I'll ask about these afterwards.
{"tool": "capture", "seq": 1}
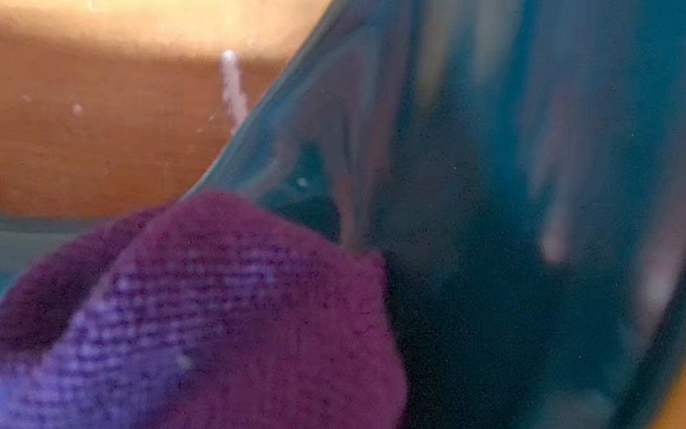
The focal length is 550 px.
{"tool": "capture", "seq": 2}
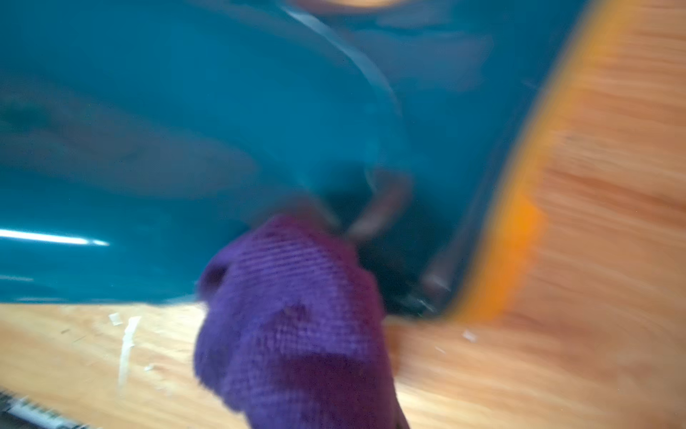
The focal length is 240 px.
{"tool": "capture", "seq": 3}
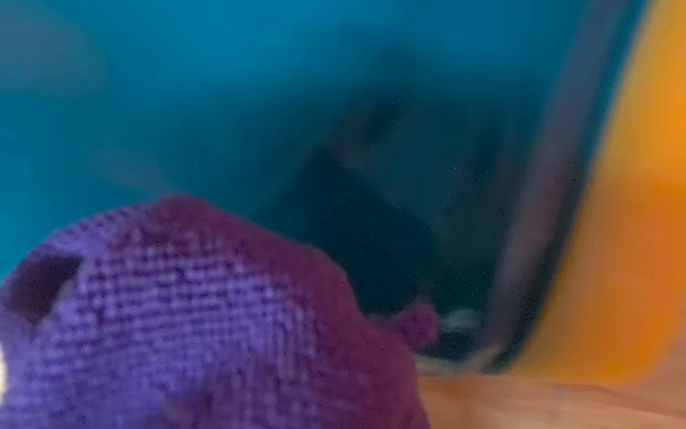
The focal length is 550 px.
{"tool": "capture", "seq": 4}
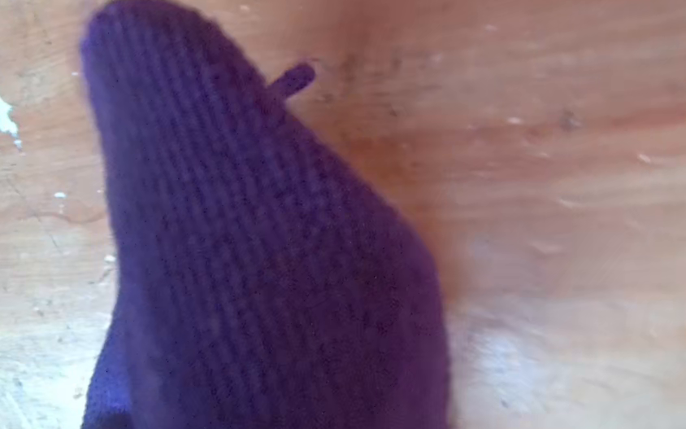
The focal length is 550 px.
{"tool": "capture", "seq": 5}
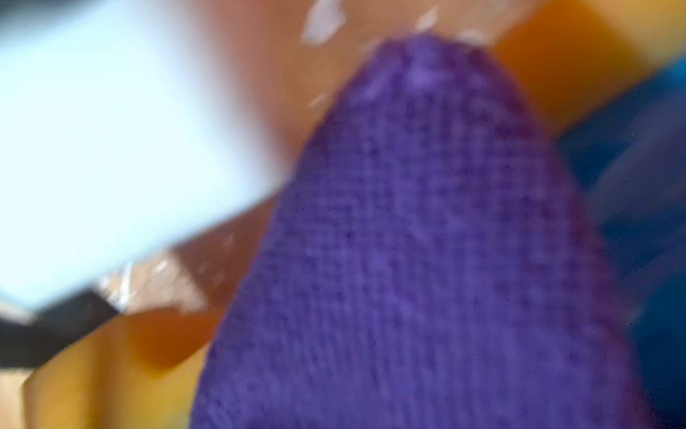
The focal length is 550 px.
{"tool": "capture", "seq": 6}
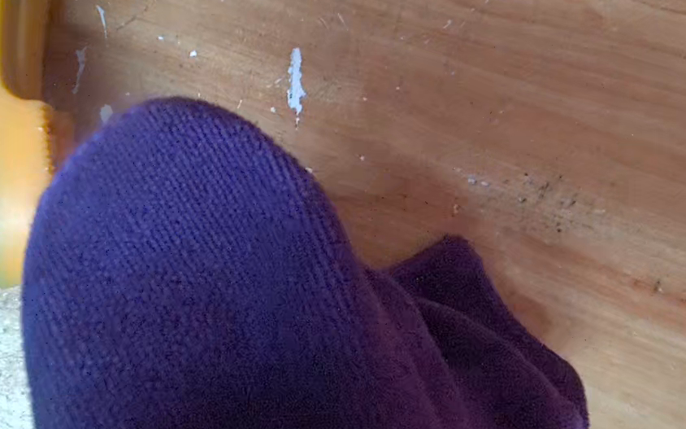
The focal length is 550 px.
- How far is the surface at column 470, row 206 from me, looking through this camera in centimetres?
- 21.2 centimetres
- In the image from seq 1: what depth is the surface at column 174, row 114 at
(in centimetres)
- 17.7 centimetres
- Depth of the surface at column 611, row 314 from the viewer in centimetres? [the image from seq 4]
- 17.8 centimetres
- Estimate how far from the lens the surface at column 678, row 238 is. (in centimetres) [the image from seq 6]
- 22.3 centimetres
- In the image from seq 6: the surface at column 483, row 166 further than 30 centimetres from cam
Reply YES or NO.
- NO
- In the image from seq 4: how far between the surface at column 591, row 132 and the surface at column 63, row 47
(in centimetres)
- 16.6 centimetres
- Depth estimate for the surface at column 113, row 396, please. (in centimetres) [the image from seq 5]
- 10.4 centimetres
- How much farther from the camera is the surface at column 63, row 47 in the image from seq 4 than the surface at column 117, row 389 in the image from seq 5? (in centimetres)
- 6.6 centimetres
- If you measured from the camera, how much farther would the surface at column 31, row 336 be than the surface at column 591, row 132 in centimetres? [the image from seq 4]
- 3.0 centimetres
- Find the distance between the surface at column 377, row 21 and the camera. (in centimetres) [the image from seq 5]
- 14.7 centimetres
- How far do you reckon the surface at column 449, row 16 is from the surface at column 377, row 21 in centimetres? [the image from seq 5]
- 1.9 centimetres
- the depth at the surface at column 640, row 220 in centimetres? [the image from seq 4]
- 17.1 centimetres
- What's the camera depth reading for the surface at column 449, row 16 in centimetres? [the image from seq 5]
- 14.2 centimetres
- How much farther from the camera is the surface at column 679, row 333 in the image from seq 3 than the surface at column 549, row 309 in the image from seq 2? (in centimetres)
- 3.0 centimetres
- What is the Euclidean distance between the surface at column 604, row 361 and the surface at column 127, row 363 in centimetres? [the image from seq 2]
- 33.4 centimetres
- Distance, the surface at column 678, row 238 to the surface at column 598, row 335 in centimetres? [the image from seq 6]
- 4.5 centimetres
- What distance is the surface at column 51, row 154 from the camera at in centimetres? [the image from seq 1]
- 19.5 centimetres
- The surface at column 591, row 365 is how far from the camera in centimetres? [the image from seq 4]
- 18.2 centimetres
